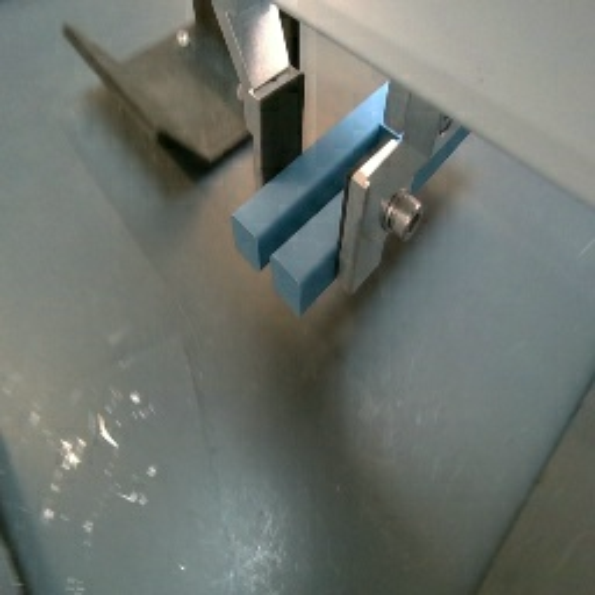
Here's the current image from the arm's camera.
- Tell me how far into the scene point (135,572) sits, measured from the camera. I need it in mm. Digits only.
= 134
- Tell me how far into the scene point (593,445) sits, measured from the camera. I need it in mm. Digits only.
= 136
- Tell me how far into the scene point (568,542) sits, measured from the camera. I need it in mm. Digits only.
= 118
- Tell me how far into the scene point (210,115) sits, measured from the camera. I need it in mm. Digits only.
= 244
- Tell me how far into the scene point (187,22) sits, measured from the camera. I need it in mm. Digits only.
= 316
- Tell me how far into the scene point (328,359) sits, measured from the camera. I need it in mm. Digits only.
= 171
